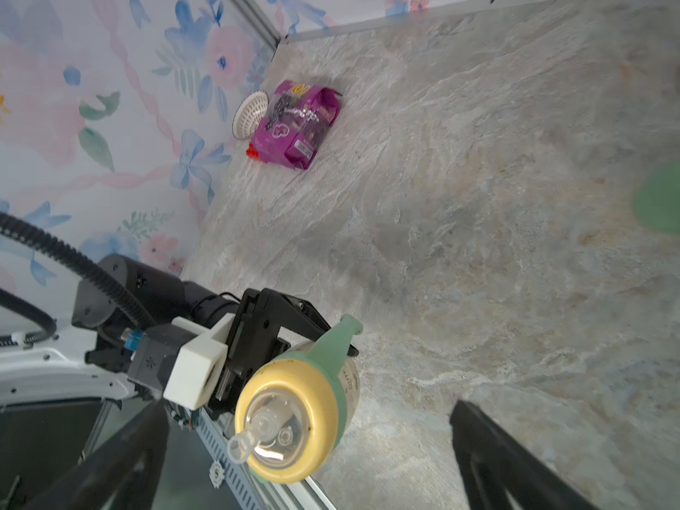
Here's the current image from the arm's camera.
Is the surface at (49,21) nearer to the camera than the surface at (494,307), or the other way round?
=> surface at (494,307)
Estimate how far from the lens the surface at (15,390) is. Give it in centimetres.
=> 26.2
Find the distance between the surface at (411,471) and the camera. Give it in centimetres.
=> 35.5
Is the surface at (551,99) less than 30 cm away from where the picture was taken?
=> No
